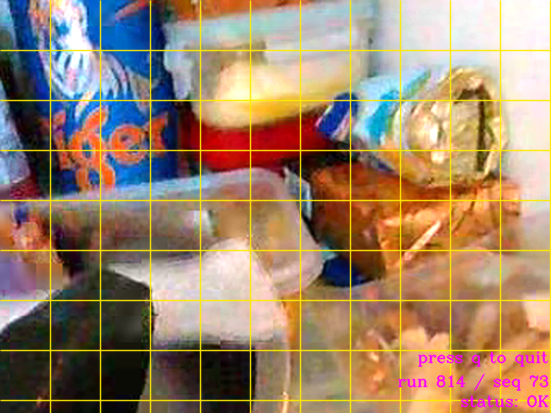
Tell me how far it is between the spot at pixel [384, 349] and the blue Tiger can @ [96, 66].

181 millimeters.

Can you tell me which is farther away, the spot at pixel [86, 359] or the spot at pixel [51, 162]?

The spot at pixel [51, 162].

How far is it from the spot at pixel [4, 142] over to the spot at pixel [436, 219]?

191 millimeters.

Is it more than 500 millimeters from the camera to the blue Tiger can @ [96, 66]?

No.

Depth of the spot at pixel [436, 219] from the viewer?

241 millimeters.

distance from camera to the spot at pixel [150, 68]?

307 millimeters.

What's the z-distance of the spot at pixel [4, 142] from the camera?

303 millimeters.

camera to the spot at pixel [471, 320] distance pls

186 millimeters.

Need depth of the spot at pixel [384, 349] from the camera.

191 millimeters.

